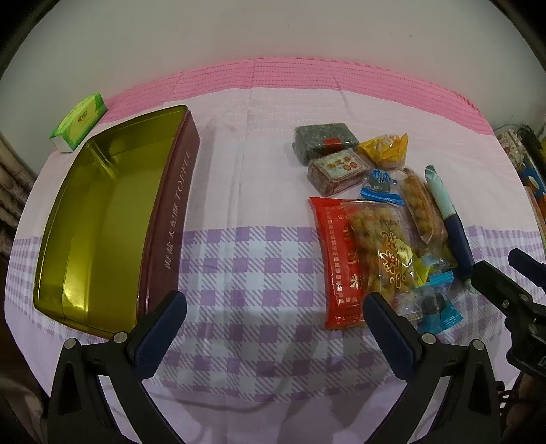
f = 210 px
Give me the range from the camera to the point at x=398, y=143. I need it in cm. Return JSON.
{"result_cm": 18.5}

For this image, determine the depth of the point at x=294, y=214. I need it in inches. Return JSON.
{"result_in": 7.3}

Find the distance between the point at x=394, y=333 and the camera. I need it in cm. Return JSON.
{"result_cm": 6.7}

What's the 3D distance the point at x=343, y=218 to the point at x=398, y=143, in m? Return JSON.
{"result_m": 0.117}

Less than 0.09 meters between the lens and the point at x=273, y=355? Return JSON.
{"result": false}

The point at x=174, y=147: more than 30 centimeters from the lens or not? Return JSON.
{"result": false}

